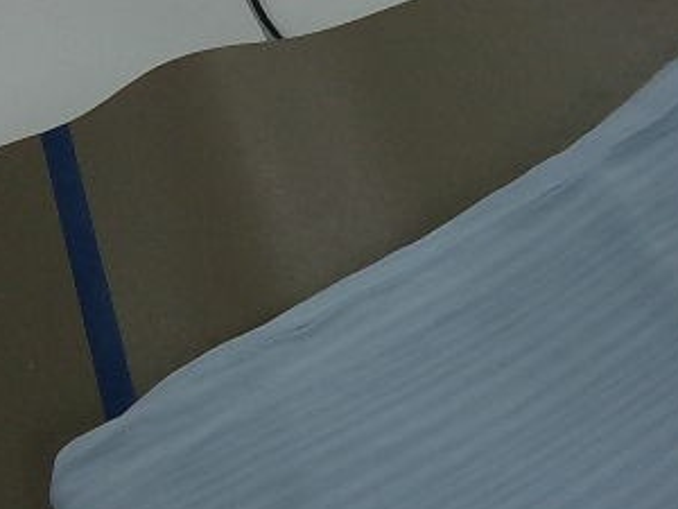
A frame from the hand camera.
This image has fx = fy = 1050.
Is the spot at pixel (509, 73) nearer the camera than the spot at pixel (358, 507), or is it the reverse?
a) the spot at pixel (358, 507)
b) the spot at pixel (509, 73)
a)
Which is nearer to us in this shot, the spot at pixel (102, 68) or the spot at pixel (489, 111)?
a) the spot at pixel (102, 68)
b) the spot at pixel (489, 111)
b)
If you measured straight from the spot at pixel (489, 111) to the spot at pixel (346, 430) with a ruler, what would you get?
a) 0.23 meters
b) 0.44 meters
c) 0.12 meters
c)
how far apart the spot at pixel (358, 507) and the spot at pixel (109, 469)
a) 0.03 meters
b) 0.06 meters
b)
